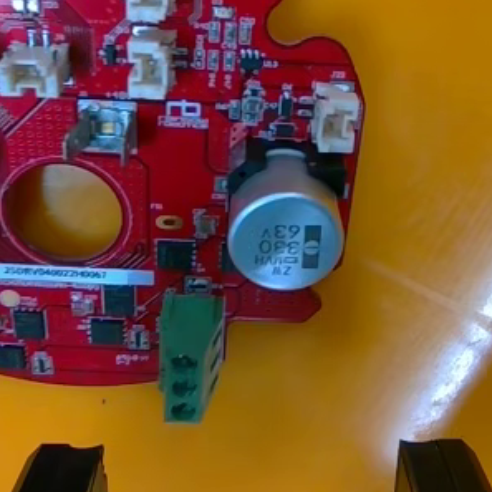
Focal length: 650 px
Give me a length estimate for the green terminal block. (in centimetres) 2.0
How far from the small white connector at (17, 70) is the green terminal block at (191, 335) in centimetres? 4.9
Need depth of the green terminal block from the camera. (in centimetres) 10.4
